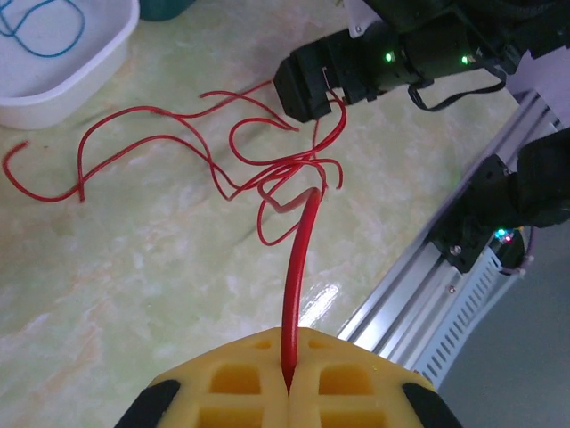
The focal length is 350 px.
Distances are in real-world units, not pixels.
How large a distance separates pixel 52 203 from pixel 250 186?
0.567 ft

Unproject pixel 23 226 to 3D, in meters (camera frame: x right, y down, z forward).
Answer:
(-0.207, 0.010, 0.274)

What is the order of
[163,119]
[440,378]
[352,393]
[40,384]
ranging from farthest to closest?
[440,378] → [163,119] → [40,384] → [352,393]

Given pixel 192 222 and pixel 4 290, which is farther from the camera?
pixel 192 222

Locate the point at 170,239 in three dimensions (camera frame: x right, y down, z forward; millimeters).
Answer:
(-103, 23, 315)

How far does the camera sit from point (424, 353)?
390 millimetres

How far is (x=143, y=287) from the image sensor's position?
296 mm

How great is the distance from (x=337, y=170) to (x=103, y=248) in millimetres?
255

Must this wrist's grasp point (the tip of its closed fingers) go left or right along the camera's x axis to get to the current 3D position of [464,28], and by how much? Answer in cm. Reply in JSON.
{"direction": "right", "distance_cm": 11.0}

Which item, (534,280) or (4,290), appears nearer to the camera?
(4,290)

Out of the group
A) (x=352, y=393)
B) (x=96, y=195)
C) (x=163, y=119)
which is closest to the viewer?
(x=352, y=393)

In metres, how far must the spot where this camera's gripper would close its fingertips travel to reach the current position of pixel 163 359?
0.237

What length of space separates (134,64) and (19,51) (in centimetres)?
9.3

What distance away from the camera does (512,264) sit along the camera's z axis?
48.8 cm

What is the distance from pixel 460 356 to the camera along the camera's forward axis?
0.414m

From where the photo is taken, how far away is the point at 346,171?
0.413 meters

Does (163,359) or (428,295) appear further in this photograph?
(428,295)

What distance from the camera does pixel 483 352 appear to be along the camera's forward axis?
0.427 meters

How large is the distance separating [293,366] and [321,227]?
12.36 inches

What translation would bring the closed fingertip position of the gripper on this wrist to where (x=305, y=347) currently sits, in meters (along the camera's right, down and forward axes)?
(0.003, 0.000, -0.017)

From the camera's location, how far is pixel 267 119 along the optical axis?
387mm

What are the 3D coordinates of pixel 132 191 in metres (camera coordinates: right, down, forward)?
(-0.137, -0.020, 0.313)

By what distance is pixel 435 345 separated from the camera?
0.398 metres

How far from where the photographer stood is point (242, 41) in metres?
0.404

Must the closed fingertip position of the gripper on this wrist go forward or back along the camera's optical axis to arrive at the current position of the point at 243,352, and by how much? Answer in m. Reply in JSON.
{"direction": "back", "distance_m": 0.020}

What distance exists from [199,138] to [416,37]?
21.4 centimetres

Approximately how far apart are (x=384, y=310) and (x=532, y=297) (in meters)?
0.256
